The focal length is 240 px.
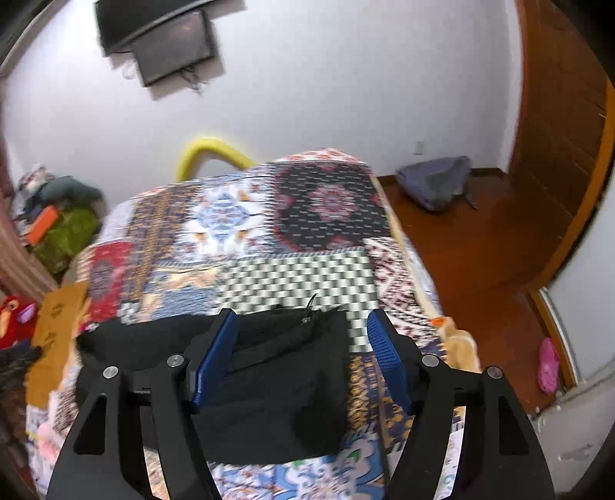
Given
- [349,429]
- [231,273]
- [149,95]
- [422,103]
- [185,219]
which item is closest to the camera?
[349,429]

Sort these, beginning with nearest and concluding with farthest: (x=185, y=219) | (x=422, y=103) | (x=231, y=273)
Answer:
(x=231, y=273), (x=185, y=219), (x=422, y=103)

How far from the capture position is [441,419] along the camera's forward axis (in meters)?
0.05

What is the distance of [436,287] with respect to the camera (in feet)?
2.92

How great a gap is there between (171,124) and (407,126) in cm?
131.0

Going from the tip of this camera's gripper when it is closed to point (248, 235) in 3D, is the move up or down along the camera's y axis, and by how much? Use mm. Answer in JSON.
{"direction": "up", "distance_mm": 74}

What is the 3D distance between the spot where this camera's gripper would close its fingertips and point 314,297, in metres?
0.25

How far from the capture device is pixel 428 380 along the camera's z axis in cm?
6.3

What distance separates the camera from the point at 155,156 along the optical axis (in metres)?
1.08

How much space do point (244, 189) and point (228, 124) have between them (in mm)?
784

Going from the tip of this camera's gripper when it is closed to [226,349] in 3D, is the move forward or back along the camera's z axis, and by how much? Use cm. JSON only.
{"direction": "back", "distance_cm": 3.5}

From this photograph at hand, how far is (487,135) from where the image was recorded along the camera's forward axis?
1125 mm

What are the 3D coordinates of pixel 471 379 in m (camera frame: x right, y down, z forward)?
(0.065, 0.047, 0.062)

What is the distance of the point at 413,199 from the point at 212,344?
51.70 inches

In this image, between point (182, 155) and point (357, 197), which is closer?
point (357, 197)

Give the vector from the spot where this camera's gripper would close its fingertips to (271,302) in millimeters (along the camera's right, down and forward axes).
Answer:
(-46, 40, 238)

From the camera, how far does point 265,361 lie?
0.25 meters

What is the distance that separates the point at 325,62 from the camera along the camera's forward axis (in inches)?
33.52

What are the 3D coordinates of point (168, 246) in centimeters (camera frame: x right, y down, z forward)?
(-29.3, -1.8, 46.9)

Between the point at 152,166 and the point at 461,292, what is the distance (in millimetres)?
1724

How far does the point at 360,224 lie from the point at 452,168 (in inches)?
39.07

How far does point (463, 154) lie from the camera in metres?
1.26

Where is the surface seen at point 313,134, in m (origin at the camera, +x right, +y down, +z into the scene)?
(0.071, -0.641, 1.143)

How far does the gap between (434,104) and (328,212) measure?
118.9 cm

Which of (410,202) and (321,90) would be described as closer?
(321,90)

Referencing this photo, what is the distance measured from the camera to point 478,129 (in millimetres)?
1099

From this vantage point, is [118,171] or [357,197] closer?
[357,197]
